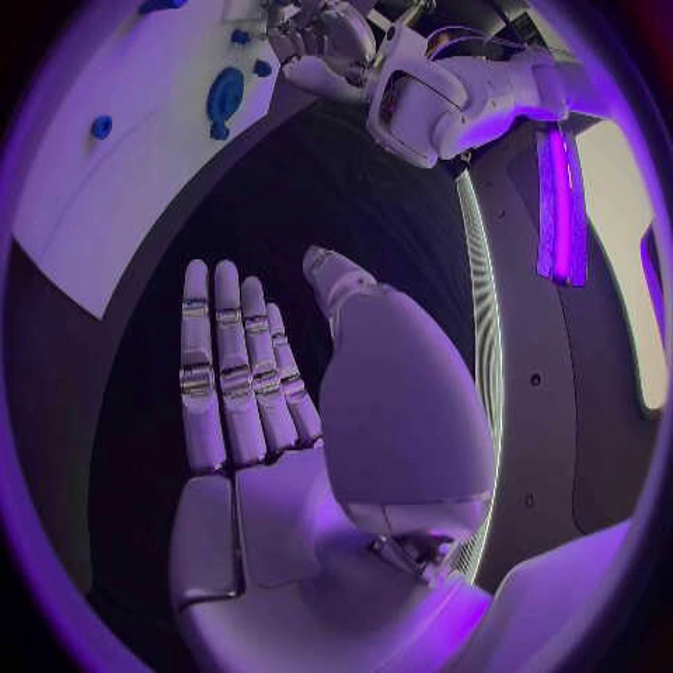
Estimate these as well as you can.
Judge whether the surface at (x=474, y=206) lies more than 200 inches away from the camera.
No.

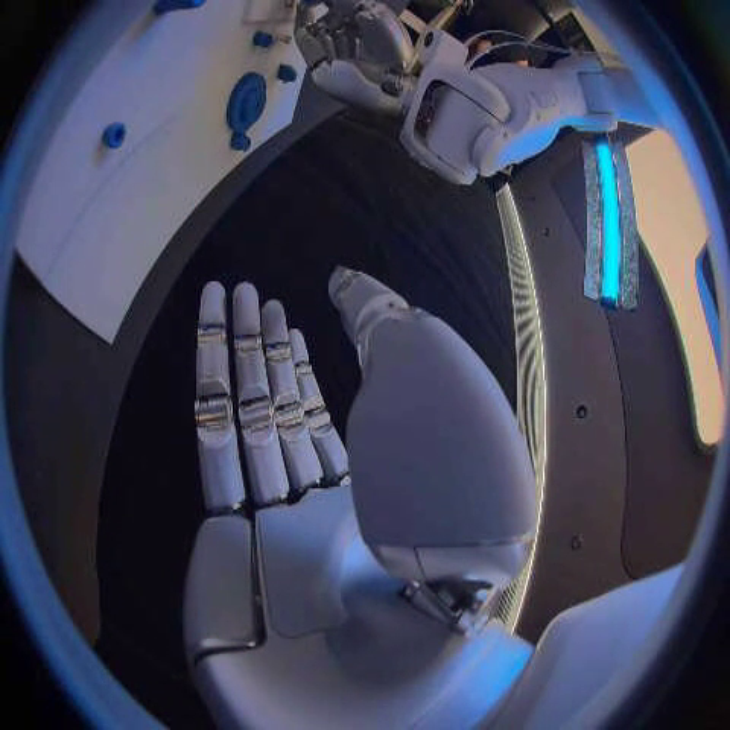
Judge whether the surface at (x=210, y=189) lies more than 20 inches away from the camera.
No.

